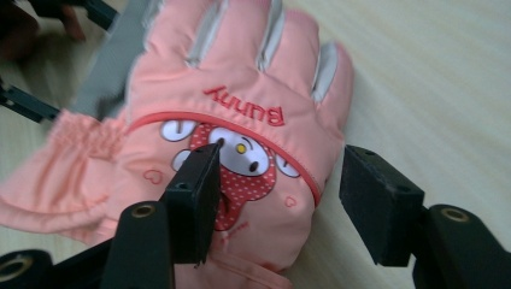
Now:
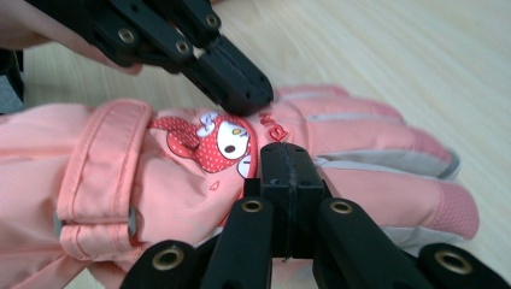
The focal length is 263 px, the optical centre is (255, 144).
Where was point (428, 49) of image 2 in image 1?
out of view
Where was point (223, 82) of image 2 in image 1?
moved
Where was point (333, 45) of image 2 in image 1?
out of view
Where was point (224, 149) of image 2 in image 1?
moved
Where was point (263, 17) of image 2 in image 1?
out of view
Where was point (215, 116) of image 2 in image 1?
moved
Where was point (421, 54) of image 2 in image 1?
out of view
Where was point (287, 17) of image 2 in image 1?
out of view
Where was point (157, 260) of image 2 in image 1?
on the gripper
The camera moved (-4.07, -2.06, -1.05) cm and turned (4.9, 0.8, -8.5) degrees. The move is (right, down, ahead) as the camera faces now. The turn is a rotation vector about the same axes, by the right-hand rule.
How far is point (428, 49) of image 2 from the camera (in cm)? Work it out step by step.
In image 1: out of view, so can't triangulate
Depth by eye ≈ 23.1 cm
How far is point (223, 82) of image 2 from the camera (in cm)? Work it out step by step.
In image 1: it moved, so can't triangulate
Depth by eye ≈ 12.3 cm
